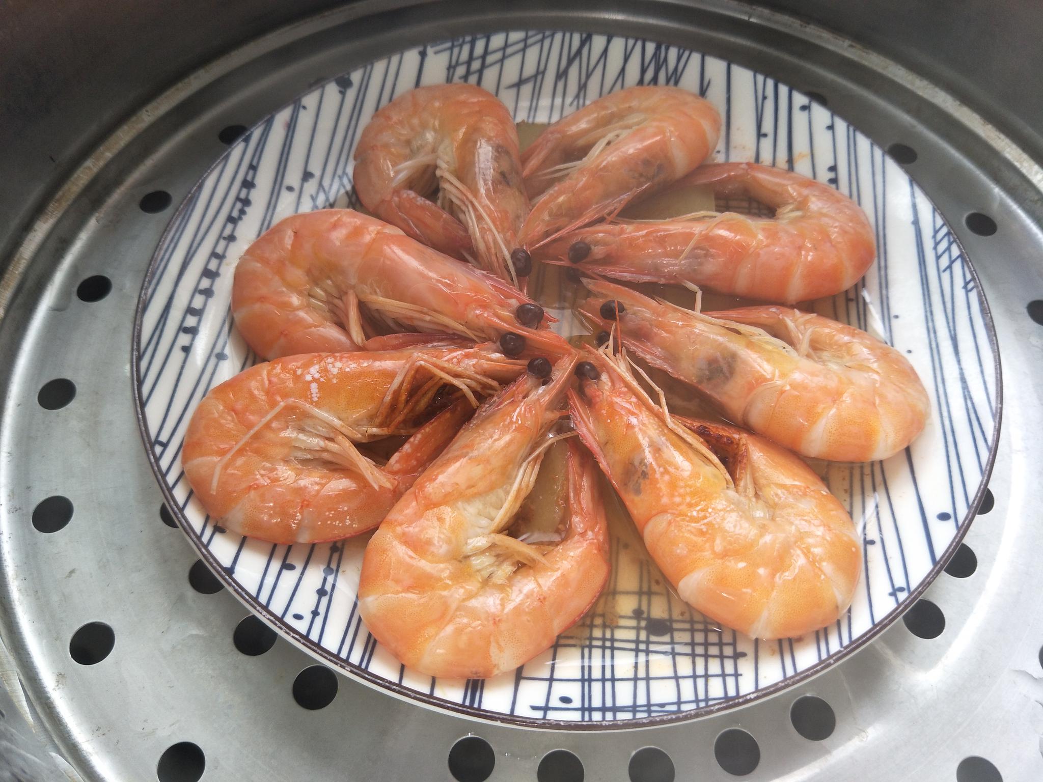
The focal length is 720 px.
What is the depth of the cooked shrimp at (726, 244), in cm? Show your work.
Opposite edges: (566, 234), (863, 276)
Physical size: about 8.4 cm
Size in the image = sqrt((863 - 566)^2 + (276 - 234)^2) = 300 px
Distance = focal length * physical size / size in the image = 720 * 8.4 / 300 = 20.2 cm
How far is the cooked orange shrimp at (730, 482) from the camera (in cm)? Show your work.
Opposite edges: (571, 419), (860, 572)
Physical size: about 7.3 cm
Size in the image = sqrt((860 - 571)^2 + (572 - 419)^2) = 327 px
Distance = focal length * physical size / size in the image = 720 * 7.3 / 327 = 16.1 cm
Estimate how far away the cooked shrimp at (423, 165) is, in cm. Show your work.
Opposite edges: (459, 83), (459, 258)
Physical size: about 4.6 cm
Size in the image = 258 - 83 = 175 px
Distance = focal length * physical size / size in the image = 720 * 4.6 / 175 = 18.9 cm
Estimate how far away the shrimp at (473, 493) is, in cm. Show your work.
Opposite edges: (577, 356), (358, 608)
Physical size: about 6.5 cm
Size in the image = sqrt((577 - 358)^2 + (608 - 356)^2) = 334 px
Distance = focal length * physical size / size in the image = 720 * 6.5 / 334 = 14.0 cm
